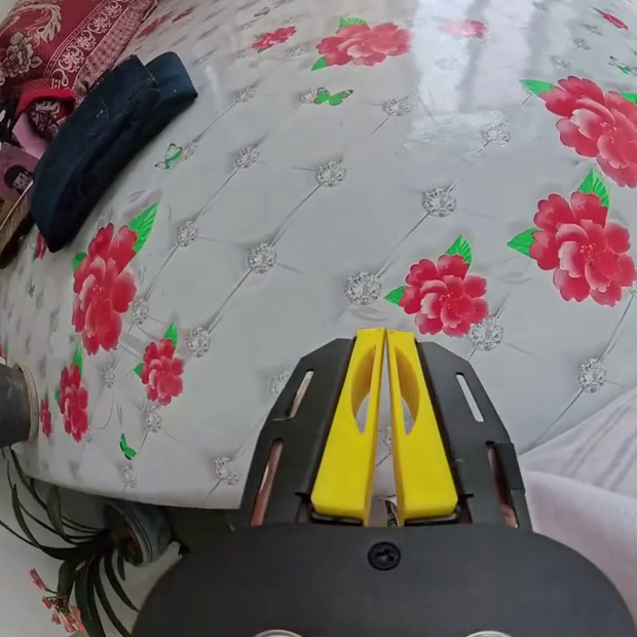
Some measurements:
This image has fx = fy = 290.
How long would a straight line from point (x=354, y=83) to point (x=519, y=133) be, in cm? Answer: 24.1 cm.
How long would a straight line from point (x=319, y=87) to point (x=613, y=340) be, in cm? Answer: 51.7 cm.
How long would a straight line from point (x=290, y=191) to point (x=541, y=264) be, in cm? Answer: 30.3 cm.
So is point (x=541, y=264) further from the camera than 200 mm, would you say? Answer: Yes.
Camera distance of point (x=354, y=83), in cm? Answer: 34.1 cm.
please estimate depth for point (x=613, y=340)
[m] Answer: 0.197 m.
